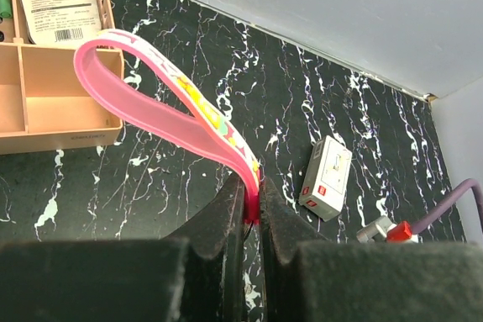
Question: With the gripper fingers opening to 40 mm, is the white box at 322,193 too wide to fit between them?
(A) Yes (B) No
Answer: (A) Yes

Question: Pick right or left: where is the white box at 322,193 relative to the pink strip at 207,134 in the photo?
(A) right (B) left
Answer: (A) right

Question: Seen from the camera, does the white box at 322,193 have to move closer or farther to get over to the pink strip at 207,134?
(A) farther (B) closer
Answer: (B) closer

Question: Compared to the pink strip at 207,134, is the white box at 322,193 down or up on screen?
(A) down (B) up
Answer: (A) down

